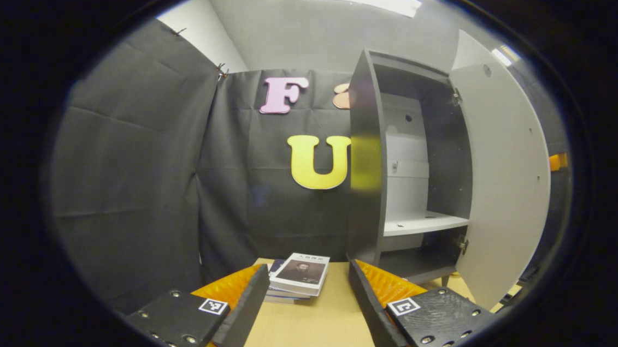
**Question:** how far away is the surface at <347, 55> from the camera in this shot
Use cm. Reply in plain English.
**Answer:** Estimated at 201.3cm.

**Question:** Is the books seen at <299, 276> more remote from the camera than the surface at <325, 259>?
**Answer:** no

**Question:** Of the surface at <286, 78> and the cabinet seen at <367, 164>, which sits deeper in the scene? Reply in plain English.
**Answer:** The surface at <286, 78> is deeper.

**Question:** Estimate depth: the surface at <184, 192>. Use cm. Reply in plain English.
**Answer:** Roughly 72.6cm from the viewpoint.

**Question:** For the log: distance between the surface at <231, 162> and the surface at <286, 78> (cm)? Reply in plain English.
**Answer:** Estimated: 75.5cm.

**Question:** which of the surface at <282, 79> and the surface at <231, 162> does the camera see from farther away
Reply in plain English.
**Answer:** the surface at <282, 79>

**Question:** What's the camera depth reading for the surface at <348, 69> (cm)? Reply in plain English.
**Answer:** Somewhere near 231.4cm.

